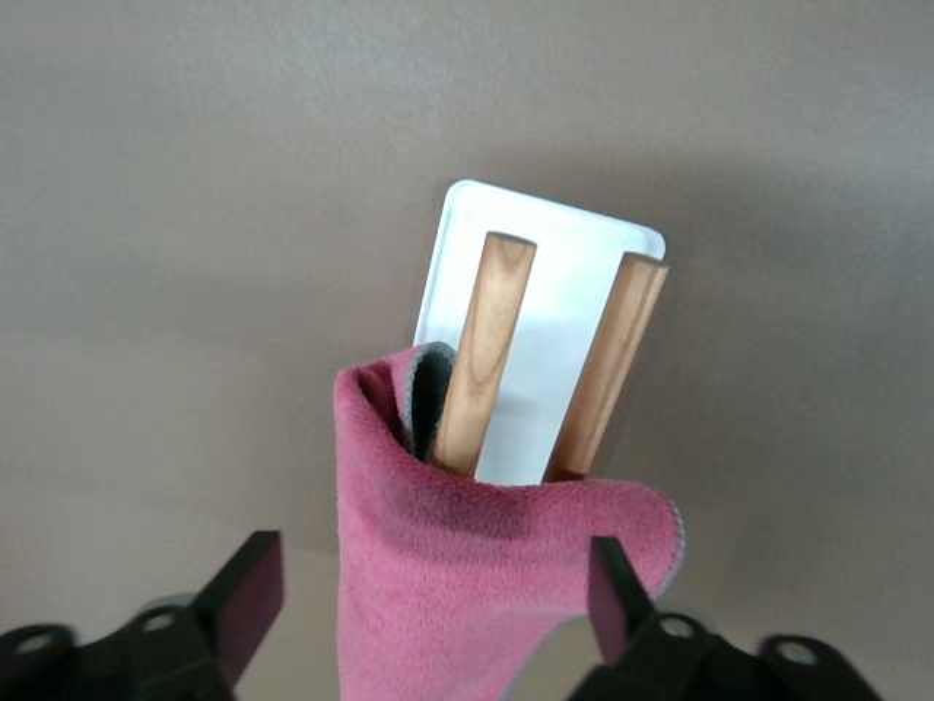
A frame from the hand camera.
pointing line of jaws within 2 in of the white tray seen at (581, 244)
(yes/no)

No.

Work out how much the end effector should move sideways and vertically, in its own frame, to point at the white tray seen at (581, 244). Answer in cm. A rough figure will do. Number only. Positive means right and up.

[6, 11]

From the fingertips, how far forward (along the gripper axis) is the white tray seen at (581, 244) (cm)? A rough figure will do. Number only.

12

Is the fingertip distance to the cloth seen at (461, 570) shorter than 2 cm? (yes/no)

Yes.

